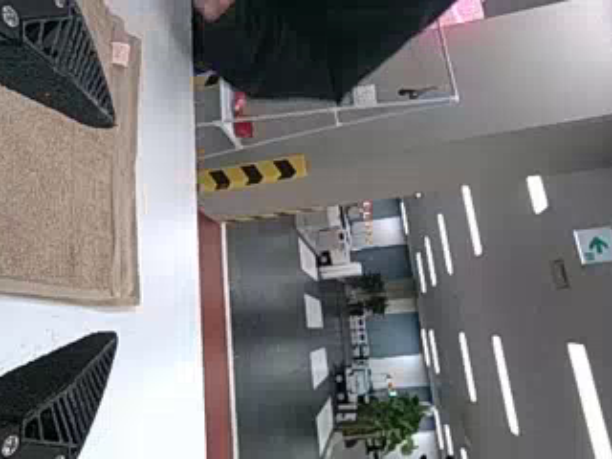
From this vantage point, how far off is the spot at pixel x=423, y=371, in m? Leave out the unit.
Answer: 11.59
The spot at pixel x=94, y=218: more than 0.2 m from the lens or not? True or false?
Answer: True.
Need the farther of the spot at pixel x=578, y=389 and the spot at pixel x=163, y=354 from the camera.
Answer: spot at pixel x=578, y=389
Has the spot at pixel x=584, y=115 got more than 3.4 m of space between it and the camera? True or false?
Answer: False.
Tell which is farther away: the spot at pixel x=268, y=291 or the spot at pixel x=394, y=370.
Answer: spot at pixel x=394, y=370
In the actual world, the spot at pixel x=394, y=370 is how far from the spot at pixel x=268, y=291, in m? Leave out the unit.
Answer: 8.35
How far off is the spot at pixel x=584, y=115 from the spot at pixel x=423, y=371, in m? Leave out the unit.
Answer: 10.68
